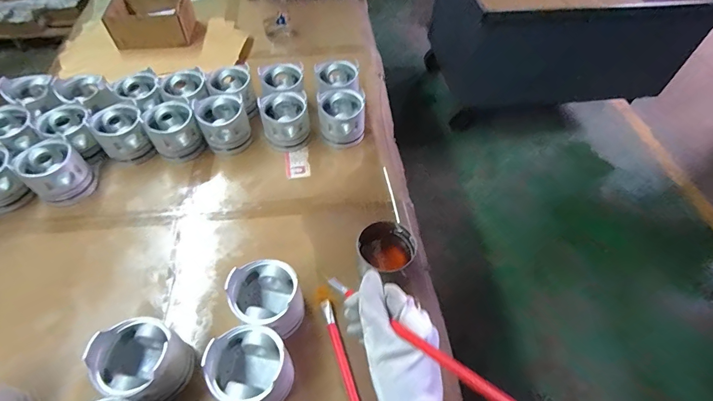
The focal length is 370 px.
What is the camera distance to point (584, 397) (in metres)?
1.51

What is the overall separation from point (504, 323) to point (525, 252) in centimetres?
34.8

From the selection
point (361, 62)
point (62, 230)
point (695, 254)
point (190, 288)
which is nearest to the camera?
point (190, 288)

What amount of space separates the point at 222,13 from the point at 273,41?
252 millimetres

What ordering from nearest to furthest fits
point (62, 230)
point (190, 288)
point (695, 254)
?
point (190, 288) < point (62, 230) < point (695, 254)

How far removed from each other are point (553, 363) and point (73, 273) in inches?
68.80

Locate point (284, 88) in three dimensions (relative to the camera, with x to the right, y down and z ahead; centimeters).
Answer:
(-17.6, -27.2, 90.3)

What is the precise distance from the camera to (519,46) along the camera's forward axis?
191.9 centimetres

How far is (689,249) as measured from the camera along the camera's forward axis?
1743mm

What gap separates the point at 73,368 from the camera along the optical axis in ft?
2.01

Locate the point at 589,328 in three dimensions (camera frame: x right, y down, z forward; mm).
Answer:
(1017, 560, 1626)

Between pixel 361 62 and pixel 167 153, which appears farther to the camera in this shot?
pixel 361 62

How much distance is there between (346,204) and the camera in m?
0.79

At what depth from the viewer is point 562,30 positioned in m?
1.82

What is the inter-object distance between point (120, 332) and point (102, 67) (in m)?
0.88

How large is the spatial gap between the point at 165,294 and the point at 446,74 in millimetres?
2046

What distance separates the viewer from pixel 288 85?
92.6 centimetres

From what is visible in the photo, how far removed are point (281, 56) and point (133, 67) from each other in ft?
1.40

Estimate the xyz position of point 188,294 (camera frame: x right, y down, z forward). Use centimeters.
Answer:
(-30.5, 17.1, 67.5)

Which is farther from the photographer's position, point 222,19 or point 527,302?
point 527,302

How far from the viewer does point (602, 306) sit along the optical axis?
1648mm

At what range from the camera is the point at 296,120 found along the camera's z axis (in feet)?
2.70

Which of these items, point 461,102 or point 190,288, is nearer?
point 190,288
